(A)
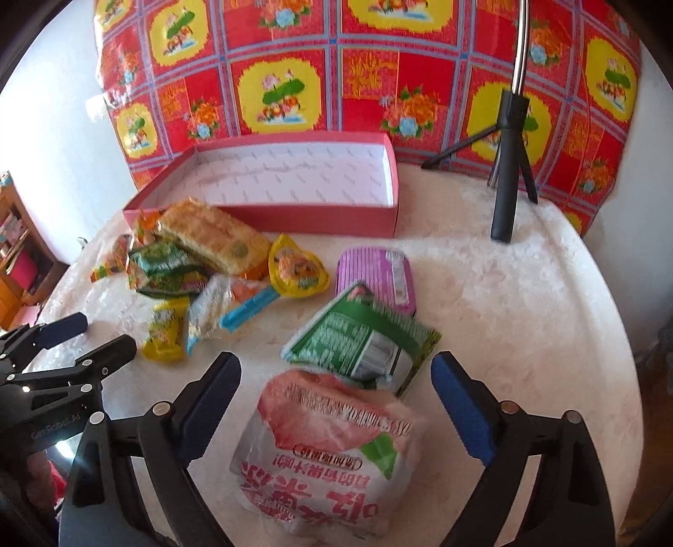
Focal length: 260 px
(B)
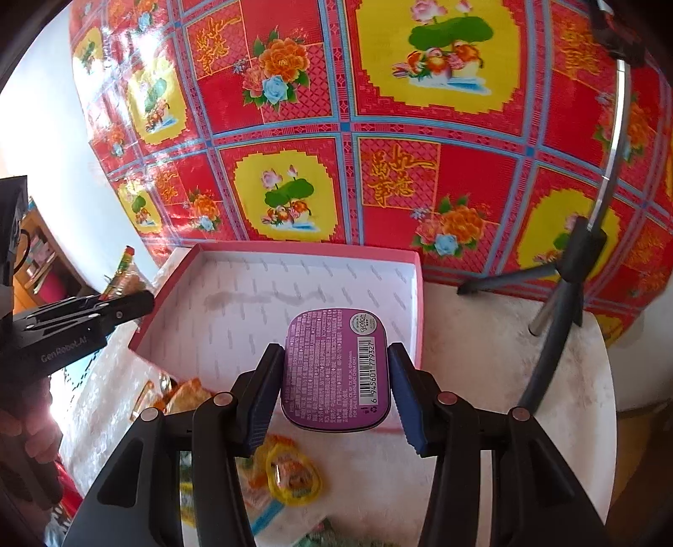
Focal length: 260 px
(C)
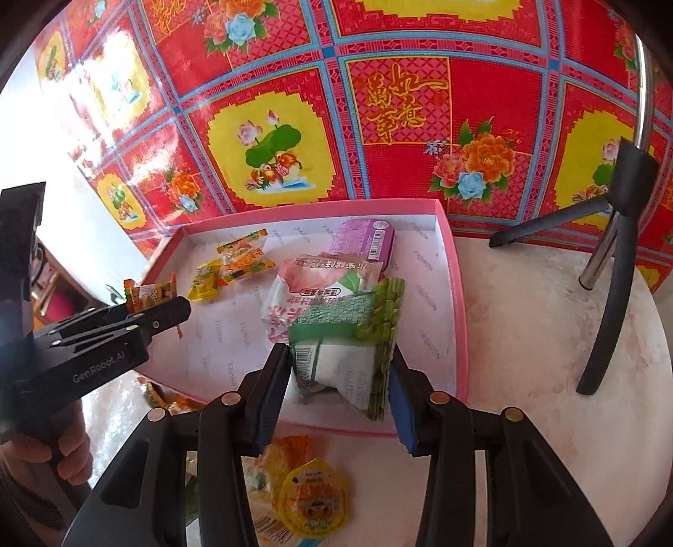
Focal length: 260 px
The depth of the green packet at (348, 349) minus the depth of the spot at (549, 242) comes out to -7.7 cm.
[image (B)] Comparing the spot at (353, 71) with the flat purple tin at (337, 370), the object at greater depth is the spot at (353, 71).
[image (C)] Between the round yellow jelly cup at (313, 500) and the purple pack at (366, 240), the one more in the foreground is the round yellow jelly cup.
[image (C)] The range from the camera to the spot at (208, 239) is 26.4 cm.
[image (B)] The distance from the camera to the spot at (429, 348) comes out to 21.2 cm.
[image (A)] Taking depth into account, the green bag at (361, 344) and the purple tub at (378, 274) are 5.8 cm apart.
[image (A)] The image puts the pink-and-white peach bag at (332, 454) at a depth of 8.2 cm.
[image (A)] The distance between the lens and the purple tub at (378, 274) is 15.5 cm.
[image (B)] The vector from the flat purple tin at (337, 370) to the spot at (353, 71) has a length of 19.2 cm.
